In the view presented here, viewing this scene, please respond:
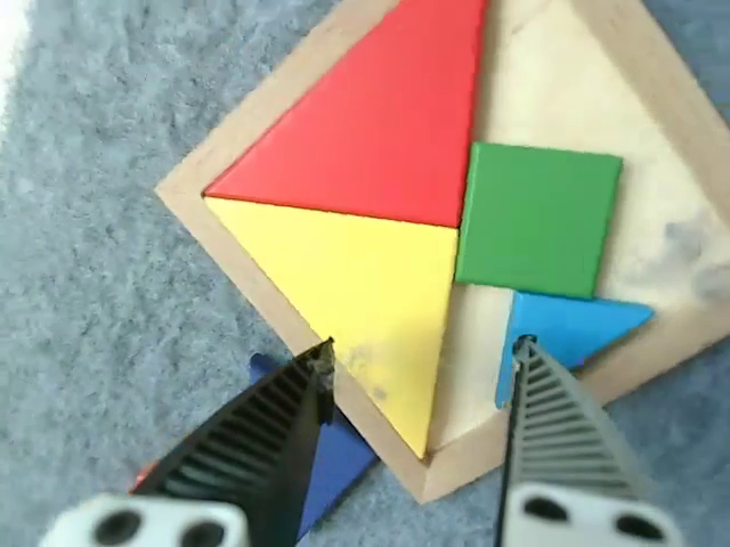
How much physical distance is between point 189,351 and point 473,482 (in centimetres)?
9.9

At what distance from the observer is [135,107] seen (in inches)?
5.78

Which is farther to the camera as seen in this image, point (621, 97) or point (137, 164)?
point (137, 164)

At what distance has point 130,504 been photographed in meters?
0.07

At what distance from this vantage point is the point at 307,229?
0.14 m

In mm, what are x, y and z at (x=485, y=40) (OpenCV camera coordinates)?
(29, -58, 126)

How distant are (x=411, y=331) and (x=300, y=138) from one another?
59mm

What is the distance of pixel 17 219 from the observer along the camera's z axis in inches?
6.37

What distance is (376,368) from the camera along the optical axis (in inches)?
5.79

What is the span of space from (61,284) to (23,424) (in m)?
0.06

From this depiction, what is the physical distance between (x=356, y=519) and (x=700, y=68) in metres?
0.16

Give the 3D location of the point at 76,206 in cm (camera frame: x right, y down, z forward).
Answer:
(-8.9, -2.2, 15.8)

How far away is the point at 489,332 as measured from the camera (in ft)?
0.48

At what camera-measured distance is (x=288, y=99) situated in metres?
0.13

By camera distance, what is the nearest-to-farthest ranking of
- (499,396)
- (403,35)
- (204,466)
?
(204,466) → (403,35) → (499,396)

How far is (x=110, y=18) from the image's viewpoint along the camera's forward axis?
14.1 cm

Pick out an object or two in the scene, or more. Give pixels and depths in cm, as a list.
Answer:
- red triangle (381, 115): 12.9 cm
- yellow triangle (354, 285): 14.1 cm
- blue triangle (570, 325): 13.5 cm
- green square (536, 217): 12.9 cm
